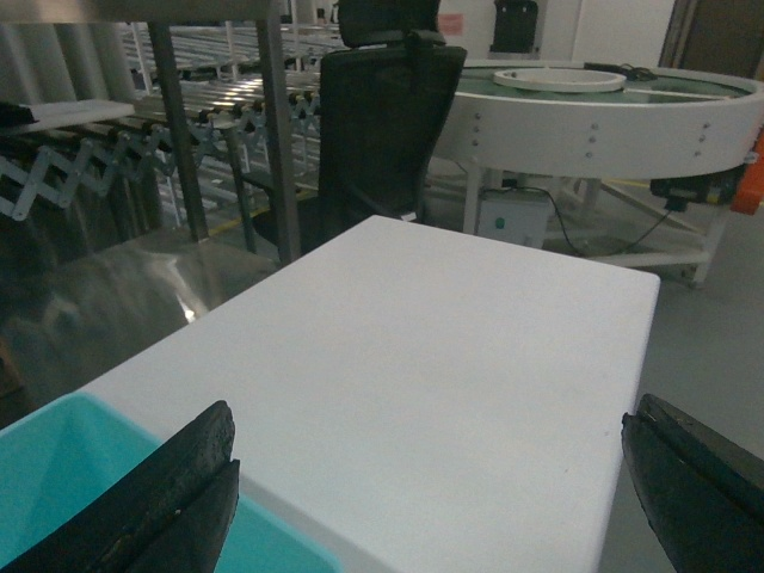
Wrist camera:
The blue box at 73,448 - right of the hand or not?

no

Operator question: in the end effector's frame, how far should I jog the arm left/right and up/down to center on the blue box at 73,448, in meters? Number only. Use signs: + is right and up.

(-0.219, -0.176)

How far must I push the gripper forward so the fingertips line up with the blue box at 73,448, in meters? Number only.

0.149

